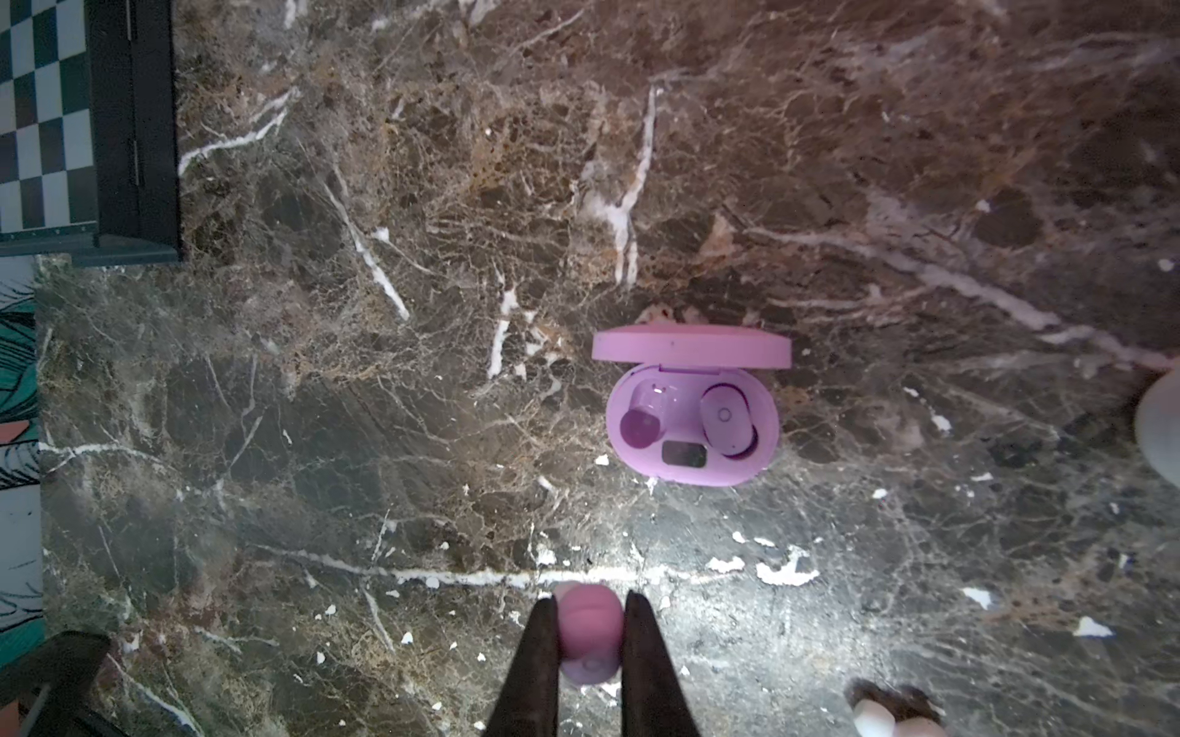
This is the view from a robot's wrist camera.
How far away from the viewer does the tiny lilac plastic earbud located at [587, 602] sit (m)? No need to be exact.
0.09 m
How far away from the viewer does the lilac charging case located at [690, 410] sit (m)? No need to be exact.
0.15 m
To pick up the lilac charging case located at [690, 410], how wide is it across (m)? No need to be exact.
0.06 m
